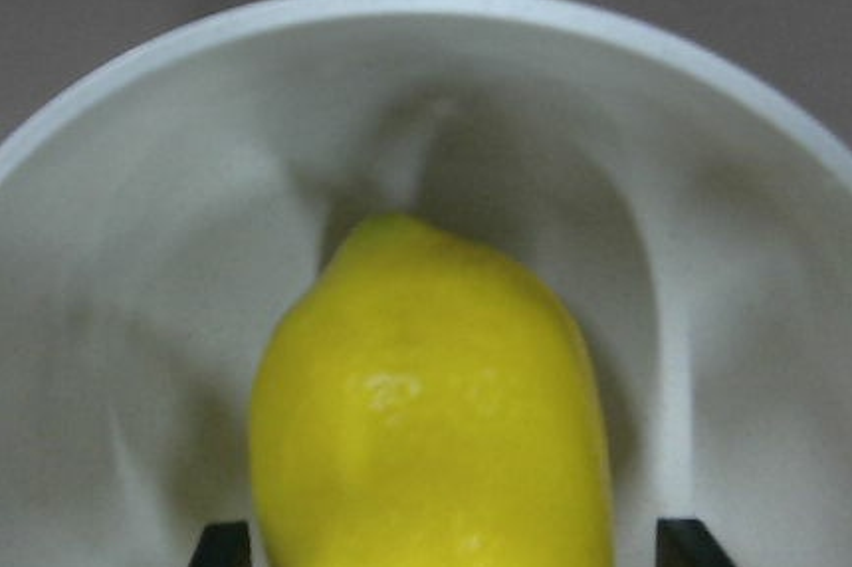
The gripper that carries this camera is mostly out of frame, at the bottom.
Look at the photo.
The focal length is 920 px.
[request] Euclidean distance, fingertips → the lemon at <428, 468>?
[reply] I'd put it at 0.03 meters.
